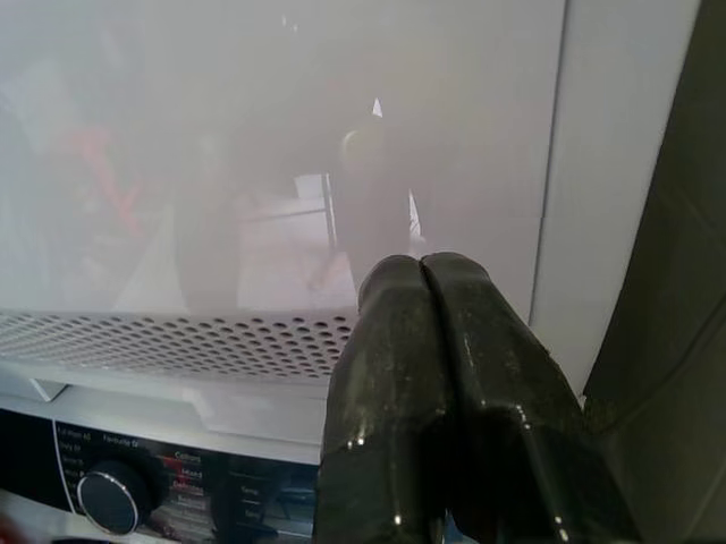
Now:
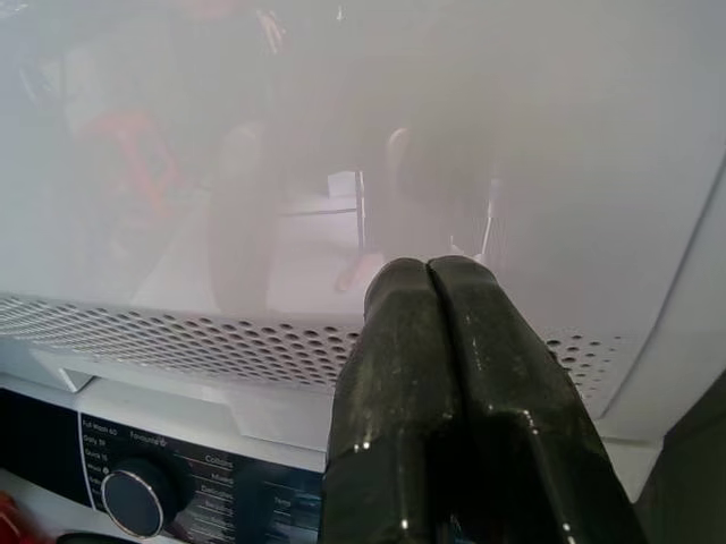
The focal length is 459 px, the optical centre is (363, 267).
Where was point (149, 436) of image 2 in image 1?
[121, 438]
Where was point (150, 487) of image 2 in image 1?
[124, 487]
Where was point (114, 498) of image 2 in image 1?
[88, 499]
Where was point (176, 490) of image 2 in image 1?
[150, 488]
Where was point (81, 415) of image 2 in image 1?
[55, 423]
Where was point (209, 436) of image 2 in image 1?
[177, 435]
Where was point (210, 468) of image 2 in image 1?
[180, 465]
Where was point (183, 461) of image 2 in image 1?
[157, 460]
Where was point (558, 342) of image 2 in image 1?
hidden
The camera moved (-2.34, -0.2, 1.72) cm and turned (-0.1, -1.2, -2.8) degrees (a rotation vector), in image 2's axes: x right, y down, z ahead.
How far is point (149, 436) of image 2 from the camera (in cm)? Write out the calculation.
In image 1: (121, 438)
Lens distortion: small
Corrected for the turn = (121, 438) rotated by (0.1, 1.2, 2.8) degrees = (125, 424)
Disparity in x = 125 - 149 = -24 px
Pixels from centre = 125 - 363 = -238 px
Depth = (focal length * move right - pixels from centre * move ahead) / disparity = (459 * (-2.34) - (-238) * 1.72) / (-24) = (-1074.06 - (-409.36)) / (-24) = -664.7 / (-24) = 27.7 cm
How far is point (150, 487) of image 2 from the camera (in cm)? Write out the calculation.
In image 1: (124, 487)
Lens distortion: small
Corrected for the turn = (124, 487) rotated by (0.1, 1.2, 2.8) degrees = (126, 472)
Disparity in x = 126 - 150 = -24 px
Pixels from centre = 126 - 363 = -237 px
Depth = (focal length * move right - pixels from centre * move ahead) / disparity = (459 * (-2.34) - (-237) * 1.72) / (-24) = (-1074.06 - (-407.64)) / (-24) = -666.42 / (-24) = 27.8 cm
